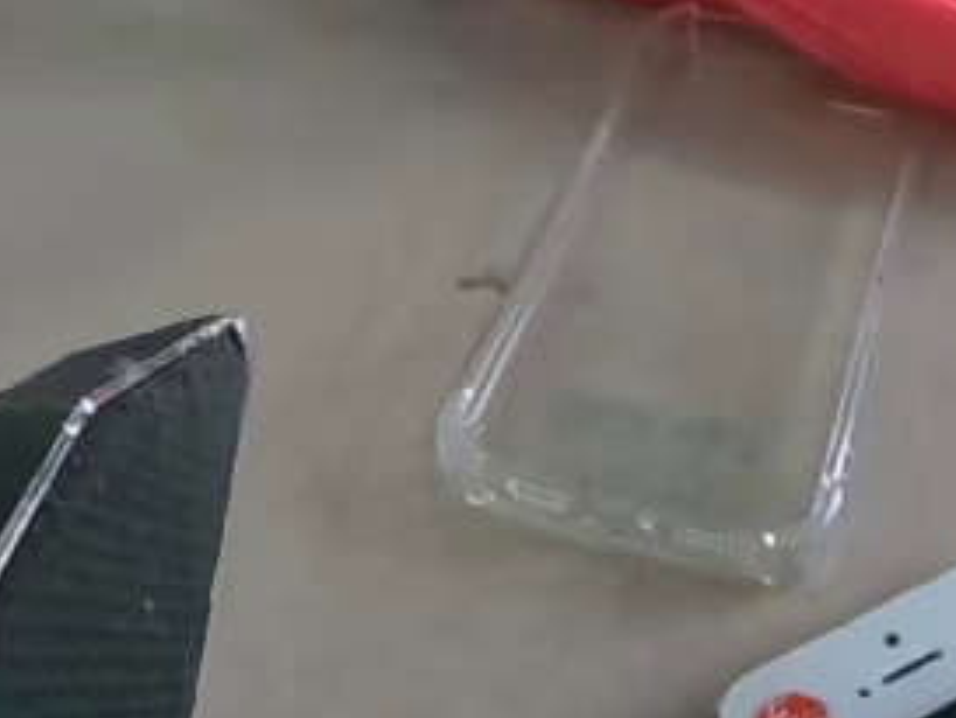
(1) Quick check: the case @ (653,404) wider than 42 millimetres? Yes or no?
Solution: Yes
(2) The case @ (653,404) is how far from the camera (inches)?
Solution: 8.9 inches
